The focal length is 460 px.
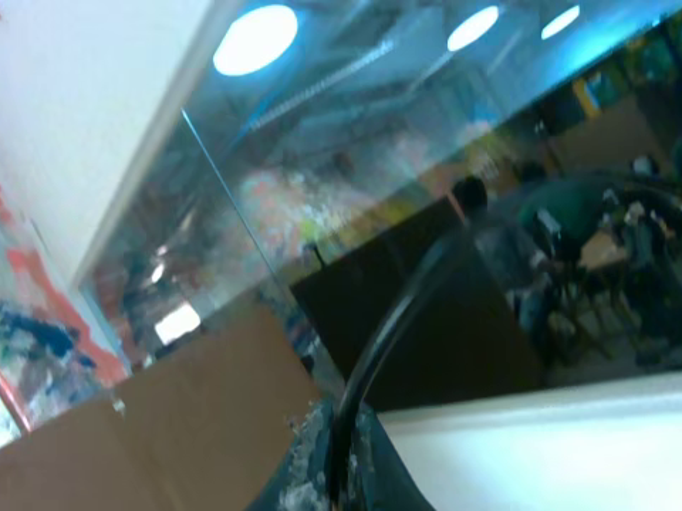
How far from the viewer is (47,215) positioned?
169.3cm

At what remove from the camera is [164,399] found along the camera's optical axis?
3.057ft

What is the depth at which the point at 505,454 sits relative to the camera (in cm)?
83.7

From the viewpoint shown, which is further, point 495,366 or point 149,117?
point 495,366

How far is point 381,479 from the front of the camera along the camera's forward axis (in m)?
0.061

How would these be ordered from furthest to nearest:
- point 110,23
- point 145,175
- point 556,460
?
point 145,175, point 110,23, point 556,460

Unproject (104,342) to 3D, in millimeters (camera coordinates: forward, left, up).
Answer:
(2273, 1163, -430)

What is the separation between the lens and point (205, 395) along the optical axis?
3.195ft

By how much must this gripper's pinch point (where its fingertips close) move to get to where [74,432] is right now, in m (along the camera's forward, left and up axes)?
(0.750, 0.489, -0.290)

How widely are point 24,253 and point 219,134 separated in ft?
5.569

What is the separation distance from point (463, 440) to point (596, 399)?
285 millimetres

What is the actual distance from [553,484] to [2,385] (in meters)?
2.468

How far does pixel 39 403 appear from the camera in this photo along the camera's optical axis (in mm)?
2236

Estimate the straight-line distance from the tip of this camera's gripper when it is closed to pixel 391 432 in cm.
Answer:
101.3

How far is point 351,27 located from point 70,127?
82.9cm

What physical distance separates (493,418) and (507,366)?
392mm

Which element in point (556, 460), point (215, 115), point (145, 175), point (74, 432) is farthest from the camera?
point (145, 175)

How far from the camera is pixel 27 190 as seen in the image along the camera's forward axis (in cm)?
171.7

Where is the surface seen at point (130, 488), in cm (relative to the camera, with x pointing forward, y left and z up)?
(85.5, 39.1, -43.4)

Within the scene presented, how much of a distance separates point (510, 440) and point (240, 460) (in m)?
0.545

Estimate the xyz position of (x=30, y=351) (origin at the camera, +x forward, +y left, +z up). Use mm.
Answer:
(2239, 1506, -465)

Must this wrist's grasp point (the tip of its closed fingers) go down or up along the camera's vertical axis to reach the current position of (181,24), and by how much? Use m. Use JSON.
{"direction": "up", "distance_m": 0.429}

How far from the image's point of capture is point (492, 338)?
47.65 inches

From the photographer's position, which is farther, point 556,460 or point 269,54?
point 269,54

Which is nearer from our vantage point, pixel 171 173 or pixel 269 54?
pixel 269 54

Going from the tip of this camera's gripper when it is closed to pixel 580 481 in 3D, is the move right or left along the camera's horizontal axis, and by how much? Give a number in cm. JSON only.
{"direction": "right", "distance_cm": 39.5}

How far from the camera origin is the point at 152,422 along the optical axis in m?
0.909
